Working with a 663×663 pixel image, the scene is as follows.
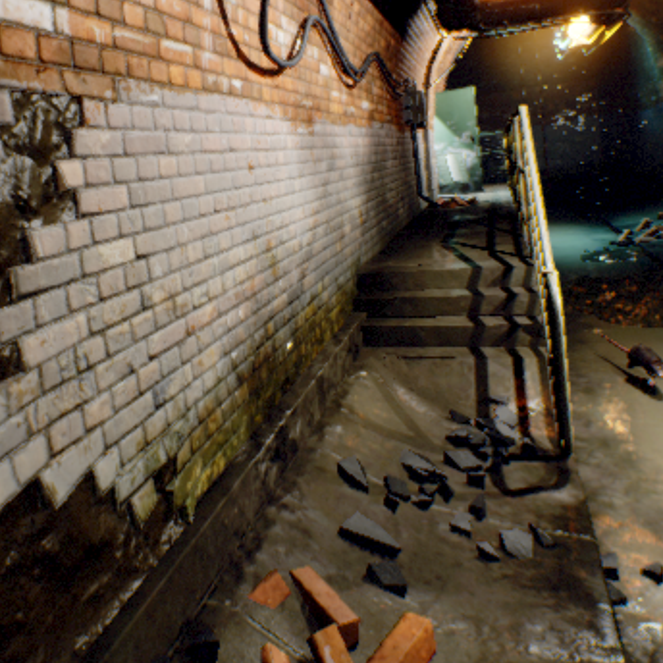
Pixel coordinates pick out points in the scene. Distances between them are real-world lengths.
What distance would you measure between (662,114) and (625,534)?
13.5 m

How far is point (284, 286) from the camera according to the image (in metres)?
3.65

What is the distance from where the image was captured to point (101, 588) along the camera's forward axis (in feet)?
6.38

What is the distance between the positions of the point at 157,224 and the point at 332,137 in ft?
9.61

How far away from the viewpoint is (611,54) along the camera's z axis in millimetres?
17442

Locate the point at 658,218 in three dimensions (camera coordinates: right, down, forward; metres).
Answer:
(5.61, -2.10, 11.82)

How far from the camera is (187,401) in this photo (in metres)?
2.49

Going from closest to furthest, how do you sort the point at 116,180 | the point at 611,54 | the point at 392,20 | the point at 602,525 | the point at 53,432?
the point at 53,432 → the point at 116,180 → the point at 602,525 → the point at 392,20 → the point at 611,54

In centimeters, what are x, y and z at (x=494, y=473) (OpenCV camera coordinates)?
(86, 74, 386)

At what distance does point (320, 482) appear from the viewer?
10.7ft

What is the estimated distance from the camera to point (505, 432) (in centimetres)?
418

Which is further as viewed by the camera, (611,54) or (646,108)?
(611,54)

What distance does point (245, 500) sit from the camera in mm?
2781

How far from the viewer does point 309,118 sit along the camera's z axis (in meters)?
4.19

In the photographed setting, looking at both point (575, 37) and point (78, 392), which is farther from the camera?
point (575, 37)

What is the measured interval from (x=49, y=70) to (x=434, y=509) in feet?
9.09

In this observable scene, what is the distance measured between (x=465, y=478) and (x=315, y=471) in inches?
36.3

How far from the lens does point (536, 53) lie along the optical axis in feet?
58.1

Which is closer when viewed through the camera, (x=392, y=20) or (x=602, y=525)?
(x=602, y=525)

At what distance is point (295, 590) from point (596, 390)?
3519mm

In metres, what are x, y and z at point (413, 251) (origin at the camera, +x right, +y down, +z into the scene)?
(0.79, -0.84, 6.41)

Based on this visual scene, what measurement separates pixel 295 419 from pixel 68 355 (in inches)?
72.6

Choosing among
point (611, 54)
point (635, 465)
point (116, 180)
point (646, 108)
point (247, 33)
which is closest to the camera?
point (116, 180)
